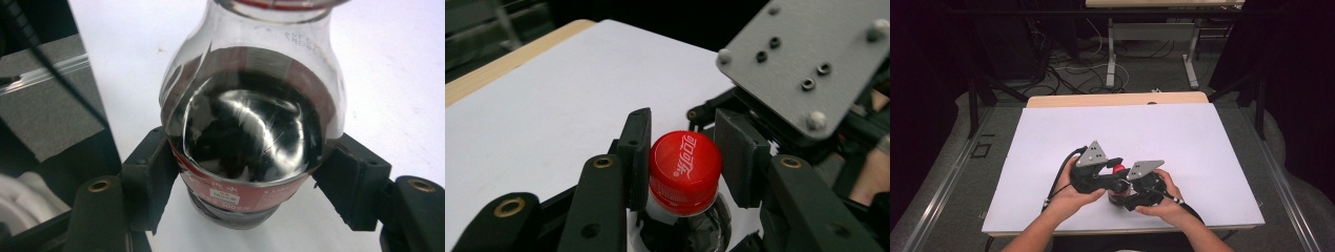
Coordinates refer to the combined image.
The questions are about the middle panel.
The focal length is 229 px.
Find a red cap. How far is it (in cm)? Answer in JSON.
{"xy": [684, 166], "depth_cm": 9.1}
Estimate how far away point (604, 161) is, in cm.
7.6
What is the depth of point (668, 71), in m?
0.449
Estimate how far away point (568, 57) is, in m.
0.464
